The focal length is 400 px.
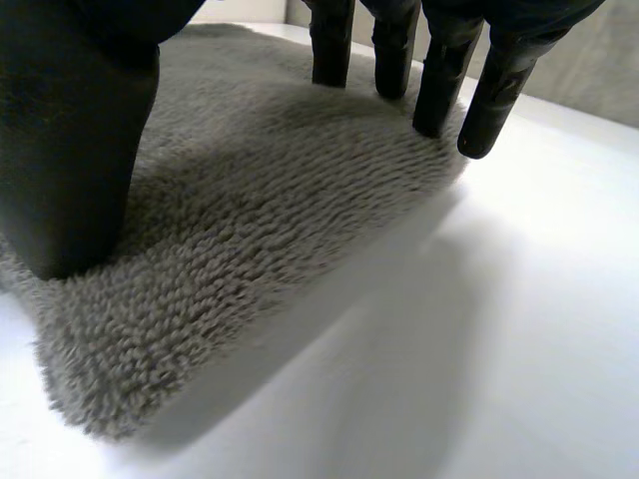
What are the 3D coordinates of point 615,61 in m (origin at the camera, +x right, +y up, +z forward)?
(0.377, 0.220, 0.491)

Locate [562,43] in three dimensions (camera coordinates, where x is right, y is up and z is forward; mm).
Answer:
(331, 259, 522)

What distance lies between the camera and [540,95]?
0.56 m

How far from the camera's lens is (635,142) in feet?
1.44

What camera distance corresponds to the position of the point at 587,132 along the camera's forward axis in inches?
17.62

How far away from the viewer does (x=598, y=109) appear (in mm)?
517

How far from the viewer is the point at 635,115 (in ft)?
1.62

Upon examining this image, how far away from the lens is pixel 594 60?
19.87 inches

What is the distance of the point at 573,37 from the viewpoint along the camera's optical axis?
0.51 metres

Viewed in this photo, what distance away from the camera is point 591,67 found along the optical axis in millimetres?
509

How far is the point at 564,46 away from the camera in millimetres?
522

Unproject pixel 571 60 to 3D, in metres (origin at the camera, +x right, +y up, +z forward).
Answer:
(0.342, 0.235, 0.521)
